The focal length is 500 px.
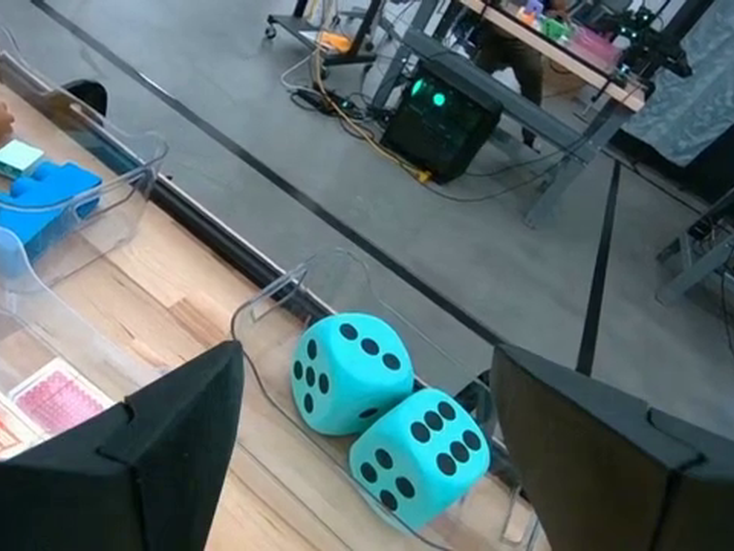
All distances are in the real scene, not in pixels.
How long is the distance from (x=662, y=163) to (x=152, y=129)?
5.097 meters

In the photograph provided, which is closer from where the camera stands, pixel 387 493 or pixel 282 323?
pixel 387 493

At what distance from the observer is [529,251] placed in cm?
287.5

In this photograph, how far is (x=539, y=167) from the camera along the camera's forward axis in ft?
11.362

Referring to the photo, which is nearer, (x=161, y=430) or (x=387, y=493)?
(x=161, y=430)

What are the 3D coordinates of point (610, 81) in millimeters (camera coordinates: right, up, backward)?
(1200, 959, -2572)

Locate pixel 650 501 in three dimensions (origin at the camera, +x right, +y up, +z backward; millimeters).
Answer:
(35, -28, -65)

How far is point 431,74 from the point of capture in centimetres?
275.6

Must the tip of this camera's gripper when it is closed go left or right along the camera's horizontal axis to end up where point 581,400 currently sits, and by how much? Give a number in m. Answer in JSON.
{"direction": "right", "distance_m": 0.033}

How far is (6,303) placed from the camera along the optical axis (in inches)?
14.96

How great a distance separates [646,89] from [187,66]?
2438mm

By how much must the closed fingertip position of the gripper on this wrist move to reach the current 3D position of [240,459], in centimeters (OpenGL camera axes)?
(-10.1, -12.8, -27.8)

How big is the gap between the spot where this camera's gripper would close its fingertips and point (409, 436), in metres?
0.285

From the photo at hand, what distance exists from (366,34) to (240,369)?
368.8 centimetres

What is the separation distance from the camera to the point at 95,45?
7.811ft

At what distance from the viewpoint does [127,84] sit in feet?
7.417

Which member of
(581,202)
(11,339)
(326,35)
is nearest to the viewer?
(11,339)

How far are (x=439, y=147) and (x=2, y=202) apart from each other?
8.768 ft

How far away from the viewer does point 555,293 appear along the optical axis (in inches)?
105.03

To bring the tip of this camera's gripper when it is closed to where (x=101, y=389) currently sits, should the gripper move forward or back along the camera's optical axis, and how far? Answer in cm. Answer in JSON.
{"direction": "forward", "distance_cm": 25.3}

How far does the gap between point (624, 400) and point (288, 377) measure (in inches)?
15.98

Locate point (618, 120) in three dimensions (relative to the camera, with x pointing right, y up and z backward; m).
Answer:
(1.299, 0.808, -2.704)

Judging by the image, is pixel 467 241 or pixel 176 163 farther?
pixel 467 241

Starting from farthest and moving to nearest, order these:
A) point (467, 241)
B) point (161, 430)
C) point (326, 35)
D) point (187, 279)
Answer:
1. point (326, 35)
2. point (467, 241)
3. point (187, 279)
4. point (161, 430)

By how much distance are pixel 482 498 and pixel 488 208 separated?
8.867 feet

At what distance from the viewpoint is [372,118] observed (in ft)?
10.280

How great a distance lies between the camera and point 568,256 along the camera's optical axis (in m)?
3.045
